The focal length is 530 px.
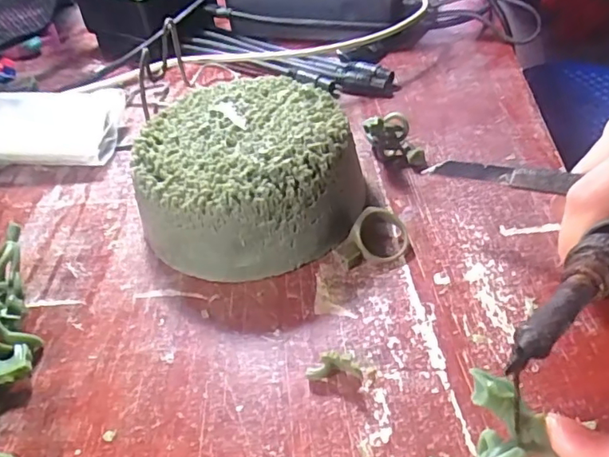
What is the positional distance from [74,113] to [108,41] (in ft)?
0.40

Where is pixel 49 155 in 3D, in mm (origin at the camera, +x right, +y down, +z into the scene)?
(-144, -41, 308)

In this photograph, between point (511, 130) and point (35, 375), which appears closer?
point (35, 375)

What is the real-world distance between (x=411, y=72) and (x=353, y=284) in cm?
18.9

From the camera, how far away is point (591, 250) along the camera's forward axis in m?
0.17

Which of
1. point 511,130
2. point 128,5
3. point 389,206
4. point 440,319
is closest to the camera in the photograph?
point 440,319

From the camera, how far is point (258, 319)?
0.22 metres

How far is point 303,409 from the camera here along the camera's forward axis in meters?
0.19

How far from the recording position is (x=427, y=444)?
17.5 centimetres

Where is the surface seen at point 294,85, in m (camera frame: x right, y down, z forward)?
(-0.005, -0.072, 0.272)

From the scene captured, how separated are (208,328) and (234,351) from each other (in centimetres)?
1.7

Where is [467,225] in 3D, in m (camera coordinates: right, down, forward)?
(0.077, -0.001, 0.249)

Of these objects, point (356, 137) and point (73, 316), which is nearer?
point (73, 316)

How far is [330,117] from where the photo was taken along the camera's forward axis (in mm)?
247

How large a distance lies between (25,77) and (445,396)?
1.247ft

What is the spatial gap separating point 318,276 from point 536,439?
0.405 feet

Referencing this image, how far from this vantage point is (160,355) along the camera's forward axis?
0.22 meters

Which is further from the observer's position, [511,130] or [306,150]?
[511,130]

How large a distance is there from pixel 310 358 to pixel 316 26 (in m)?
0.26

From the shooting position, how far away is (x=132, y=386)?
0.21 metres

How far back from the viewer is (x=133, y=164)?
0.816ft

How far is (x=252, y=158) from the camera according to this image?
22.6cm

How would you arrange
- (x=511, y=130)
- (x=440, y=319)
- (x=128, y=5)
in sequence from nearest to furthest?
1. (x=440, y=319)
2. (x=511, y=130)
3. (x=128, y=5)
